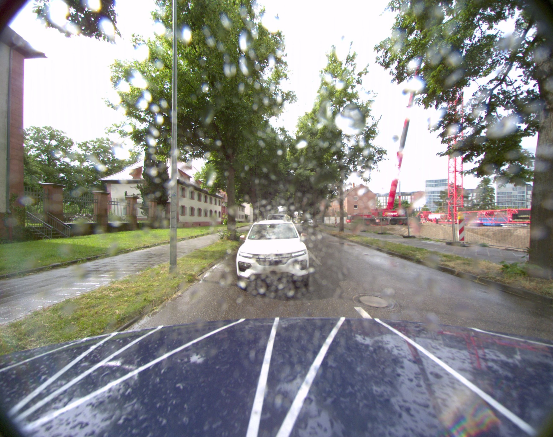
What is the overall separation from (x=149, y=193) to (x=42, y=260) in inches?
832

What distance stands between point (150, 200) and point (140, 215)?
7.74 m

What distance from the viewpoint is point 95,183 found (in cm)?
3685

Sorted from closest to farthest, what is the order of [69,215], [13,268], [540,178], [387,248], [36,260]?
1. [540,178]
2. [13,268]
3. [36,260]
4. [387,248]
5. [69,215]

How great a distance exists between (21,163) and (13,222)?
3447 millimetres

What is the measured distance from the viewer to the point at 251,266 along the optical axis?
379 cm

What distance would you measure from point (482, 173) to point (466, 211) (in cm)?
4632

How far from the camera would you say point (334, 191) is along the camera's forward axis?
93.6ft

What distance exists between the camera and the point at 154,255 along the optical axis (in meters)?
8.14

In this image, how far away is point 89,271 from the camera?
579 cm

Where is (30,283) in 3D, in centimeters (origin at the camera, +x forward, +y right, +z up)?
(470, -599, -151)

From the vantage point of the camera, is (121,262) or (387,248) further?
(387,248)

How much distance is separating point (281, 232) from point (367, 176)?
51.6ft

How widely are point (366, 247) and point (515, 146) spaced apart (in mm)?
6543

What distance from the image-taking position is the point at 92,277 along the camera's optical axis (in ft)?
17.4

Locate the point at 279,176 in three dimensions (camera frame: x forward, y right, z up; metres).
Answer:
(27.52, 0.29, 6.29)

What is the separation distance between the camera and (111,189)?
2902cm

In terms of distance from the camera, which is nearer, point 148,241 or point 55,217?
point 148,241

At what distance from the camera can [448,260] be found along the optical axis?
22.3 ft

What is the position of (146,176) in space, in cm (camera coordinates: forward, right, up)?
(2434, -1641, 547)

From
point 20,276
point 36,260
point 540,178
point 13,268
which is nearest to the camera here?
point 540,178

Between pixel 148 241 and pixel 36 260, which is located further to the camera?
pixel 148 241

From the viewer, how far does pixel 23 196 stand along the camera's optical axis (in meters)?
11.5
